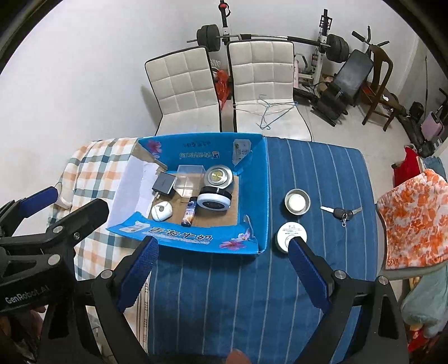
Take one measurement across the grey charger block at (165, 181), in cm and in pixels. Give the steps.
Physical size ~ 5.9 cm
Opposite edges: (159, 194), (169, 174)
Apparent size = sqrt((169 - 159)**2 + (194 - 174)**2) = 22 px
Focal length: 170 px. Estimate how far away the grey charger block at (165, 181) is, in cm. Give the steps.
Distance = focal length * physical size / apparent size = 170 * 5.9 / 22 = 45.6 cm
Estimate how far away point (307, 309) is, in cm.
29.5
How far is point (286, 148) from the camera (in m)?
0.473
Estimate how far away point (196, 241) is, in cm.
32.2
